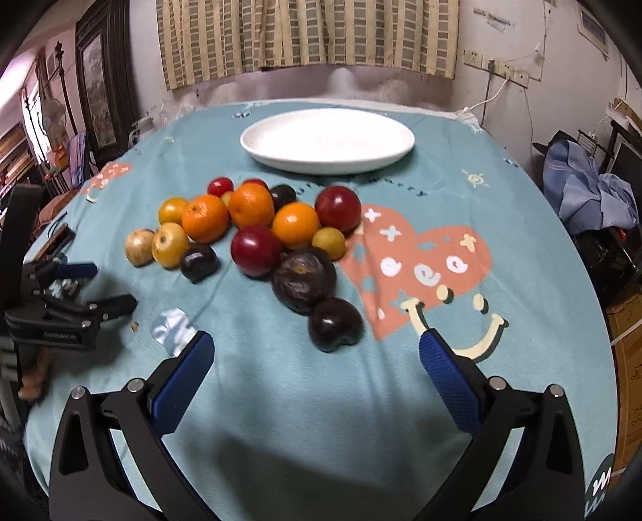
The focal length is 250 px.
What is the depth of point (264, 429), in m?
0.11
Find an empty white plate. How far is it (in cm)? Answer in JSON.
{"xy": [327, 140], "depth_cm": 36.4}
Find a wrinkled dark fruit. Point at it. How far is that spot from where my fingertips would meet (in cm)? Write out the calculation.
Where the fingertips would meet: at (320, 329), depth: about 12.9 cm
Wrinkled dark fruit: at (304, 279), depth: about 16.0 cm
Ahead = object depth - fingertip depth = 16.0 - 12.9 = 3.1 cm
Right of the fingertips: about -1.0 cm
Down from the fingertips: about -2.5 cm
Straight-line distance = sqrt(ahead^2 + right^2 + down^2) = sqrt(3.1^2 + (-1.0)^2 + (-2.5)^2) = 4.1 cm
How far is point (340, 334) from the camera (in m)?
0.14
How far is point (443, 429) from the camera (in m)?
0.10
